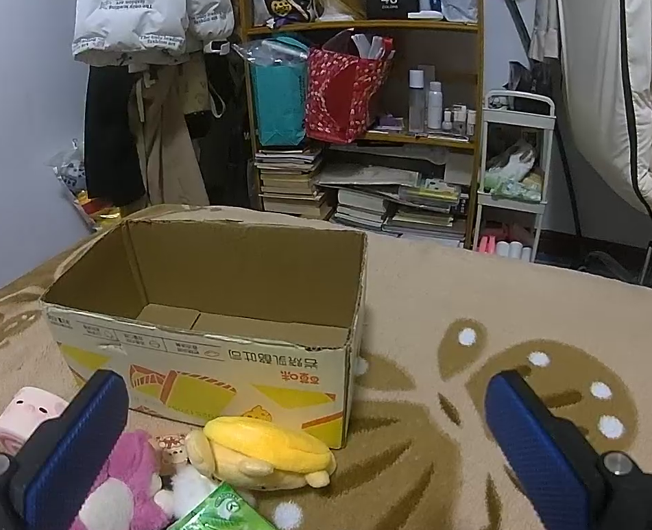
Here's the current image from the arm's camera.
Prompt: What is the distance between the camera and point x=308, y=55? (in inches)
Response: It's about 41.3in away.

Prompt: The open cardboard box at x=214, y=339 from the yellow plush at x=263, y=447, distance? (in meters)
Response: I'd say 0.074m.

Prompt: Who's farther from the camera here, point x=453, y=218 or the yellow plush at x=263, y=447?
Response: It's point x=453, y=218.

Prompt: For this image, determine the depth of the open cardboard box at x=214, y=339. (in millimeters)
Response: About 256mm from the camera.

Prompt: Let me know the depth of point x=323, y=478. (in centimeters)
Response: 25.0cm or so.

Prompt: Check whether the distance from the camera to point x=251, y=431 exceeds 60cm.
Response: no

